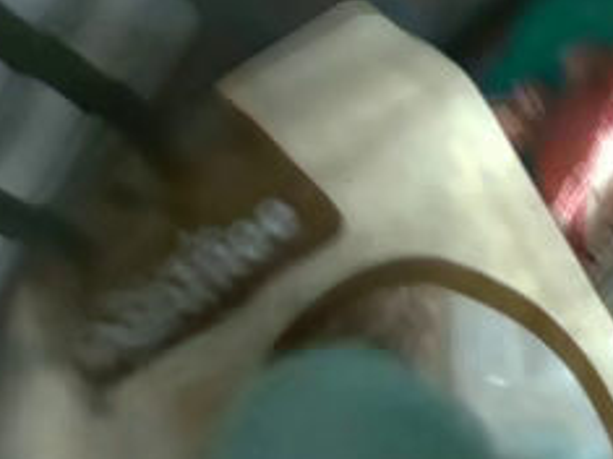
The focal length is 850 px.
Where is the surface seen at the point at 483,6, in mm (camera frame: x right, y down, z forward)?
(60, -75, 297)

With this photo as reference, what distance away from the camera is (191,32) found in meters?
0.22

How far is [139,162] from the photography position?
0.22 metres

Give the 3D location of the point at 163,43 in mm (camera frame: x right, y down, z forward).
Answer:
(-36, -46, 217)

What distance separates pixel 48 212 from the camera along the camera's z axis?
0.21 metres

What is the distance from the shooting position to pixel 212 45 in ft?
0.75

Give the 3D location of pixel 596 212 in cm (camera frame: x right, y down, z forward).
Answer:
(6.4, -0.4, 18.7)

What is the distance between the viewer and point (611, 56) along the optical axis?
0.20 meters

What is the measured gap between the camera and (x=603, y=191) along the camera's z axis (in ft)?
0.61

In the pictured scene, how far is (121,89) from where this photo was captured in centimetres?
21.2

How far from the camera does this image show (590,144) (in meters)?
0.19

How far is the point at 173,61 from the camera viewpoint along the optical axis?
22.2 cm
